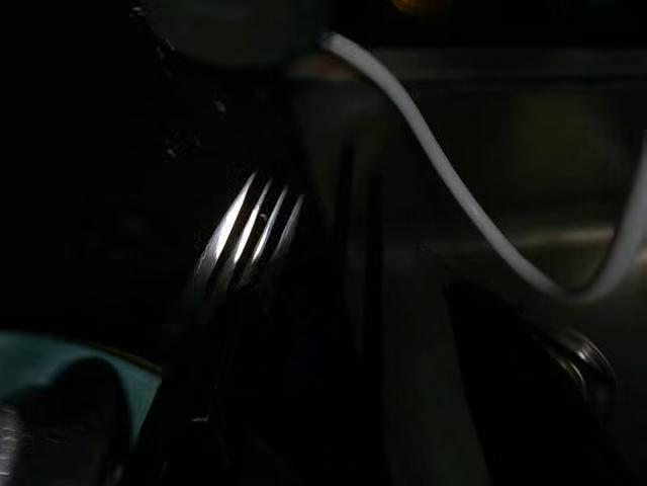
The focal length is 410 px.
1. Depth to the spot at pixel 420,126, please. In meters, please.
0.291 m
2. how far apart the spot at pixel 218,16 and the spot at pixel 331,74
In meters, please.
0.078 m
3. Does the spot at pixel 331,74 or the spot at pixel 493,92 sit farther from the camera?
the spot at pixel 493,92
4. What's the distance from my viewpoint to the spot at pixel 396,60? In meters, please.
0.274 m
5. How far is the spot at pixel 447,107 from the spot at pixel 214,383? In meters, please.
0.278 m
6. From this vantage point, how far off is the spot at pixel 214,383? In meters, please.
0.075 m
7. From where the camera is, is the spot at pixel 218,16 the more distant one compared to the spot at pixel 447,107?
no
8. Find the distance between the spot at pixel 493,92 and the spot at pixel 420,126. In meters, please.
0.065 m
